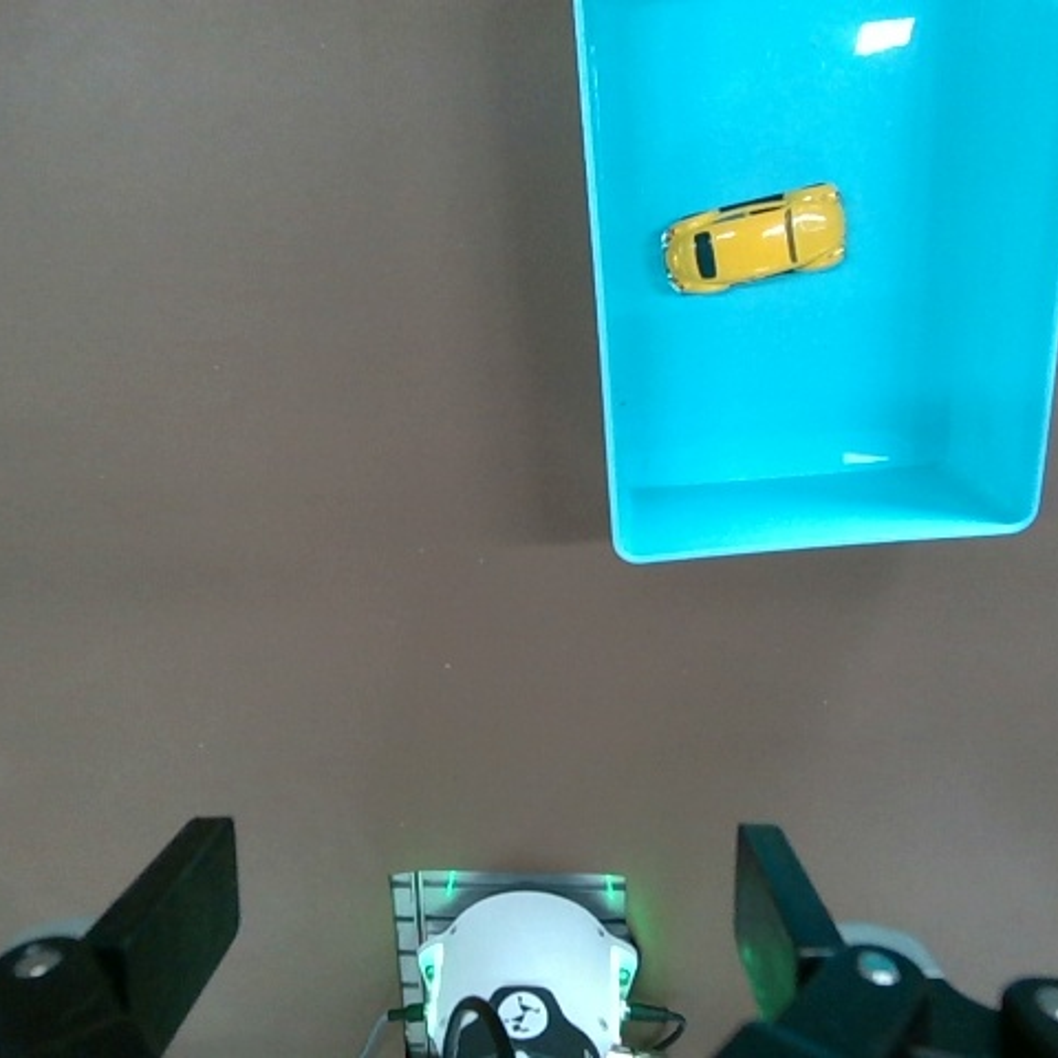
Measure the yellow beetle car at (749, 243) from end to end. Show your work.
Actual span ≈ 10.5 cm
Endpoints: (667, 264), (845, 220)
Span in pixels = sqrt((845 - 667)^2 + (264 - 220)^2) = 183 px
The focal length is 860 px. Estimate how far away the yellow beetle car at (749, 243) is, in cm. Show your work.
Distance = focal length * actual span / span in pixels = 860 * 10.5 / 183 = 49.3 cm
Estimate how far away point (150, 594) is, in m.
0.62
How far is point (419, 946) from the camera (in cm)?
74.4
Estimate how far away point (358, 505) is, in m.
0.59
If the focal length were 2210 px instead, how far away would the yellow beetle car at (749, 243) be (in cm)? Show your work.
Distance = focal length * actual span / span in pixels = 2210 * 10.5 / 183 = 126.8 cm
